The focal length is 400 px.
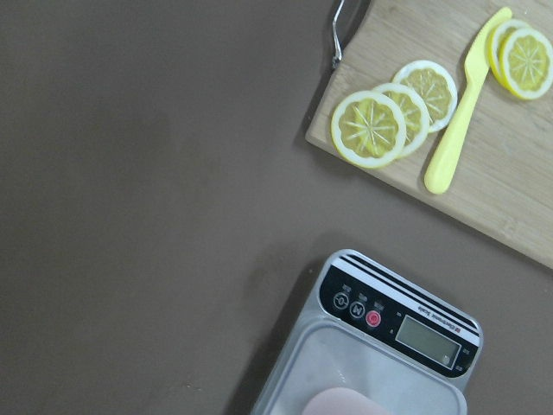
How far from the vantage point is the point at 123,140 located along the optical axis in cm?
30.1

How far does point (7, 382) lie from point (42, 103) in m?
0.200

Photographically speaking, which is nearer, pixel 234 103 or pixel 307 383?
pixel 307 383

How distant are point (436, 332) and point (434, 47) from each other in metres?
0.234

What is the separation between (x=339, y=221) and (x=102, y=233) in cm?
18.2

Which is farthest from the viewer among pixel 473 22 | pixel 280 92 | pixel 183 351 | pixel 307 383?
pixel 473 22

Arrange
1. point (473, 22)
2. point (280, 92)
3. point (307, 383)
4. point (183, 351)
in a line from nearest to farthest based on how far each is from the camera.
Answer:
point (307, 383) < point (183, 351) < point (280, 92) < point (473, 22)

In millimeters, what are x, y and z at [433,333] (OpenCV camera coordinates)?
(123, 97, 317)

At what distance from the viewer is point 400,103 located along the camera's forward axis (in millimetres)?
317

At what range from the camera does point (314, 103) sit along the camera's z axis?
32.8 centimetres

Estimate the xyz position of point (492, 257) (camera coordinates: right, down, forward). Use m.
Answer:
(0.190, 0.042, 0.354)

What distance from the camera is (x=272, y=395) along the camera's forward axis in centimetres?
27.5

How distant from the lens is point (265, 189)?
0.318m

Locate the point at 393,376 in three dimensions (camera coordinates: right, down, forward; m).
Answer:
(0.085, 0.121, 0.292)

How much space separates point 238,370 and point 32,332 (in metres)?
0.150

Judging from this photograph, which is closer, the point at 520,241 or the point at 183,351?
the point at 183,351

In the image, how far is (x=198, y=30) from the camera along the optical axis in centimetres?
31.4

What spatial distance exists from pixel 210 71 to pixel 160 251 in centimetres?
14.4

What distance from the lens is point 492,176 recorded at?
0.342 metres

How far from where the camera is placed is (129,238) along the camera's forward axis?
11.77 inches

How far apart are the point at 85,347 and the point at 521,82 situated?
40.7 centimetres

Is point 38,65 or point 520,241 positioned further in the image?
point 520,241

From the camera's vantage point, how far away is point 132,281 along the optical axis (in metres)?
0.298
